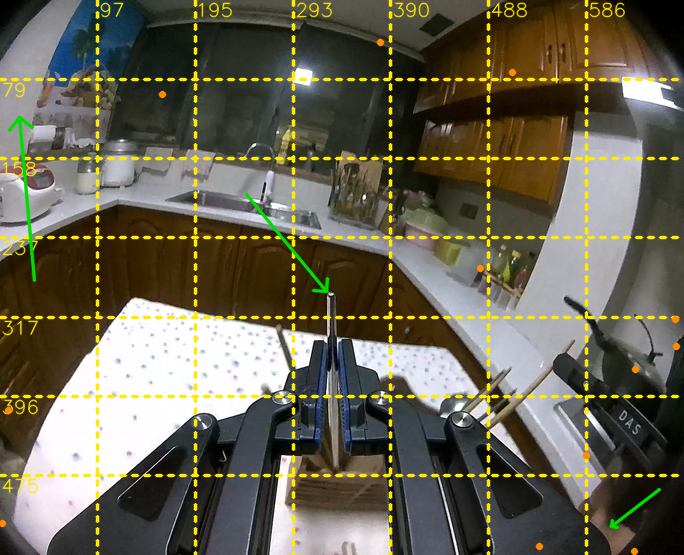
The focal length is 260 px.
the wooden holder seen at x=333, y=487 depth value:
20 centimeters.
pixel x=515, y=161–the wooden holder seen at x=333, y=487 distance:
118 centimeters.
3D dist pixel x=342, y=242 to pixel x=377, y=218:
54 centimeters.
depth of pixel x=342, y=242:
124 centimeters.
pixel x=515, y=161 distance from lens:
80 centimeters.
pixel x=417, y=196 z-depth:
176 centimeters.
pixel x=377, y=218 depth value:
166 centimeters.
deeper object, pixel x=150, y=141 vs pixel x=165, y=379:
Pixel x=150, y=141.
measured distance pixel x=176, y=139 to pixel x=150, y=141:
23 centimeters.
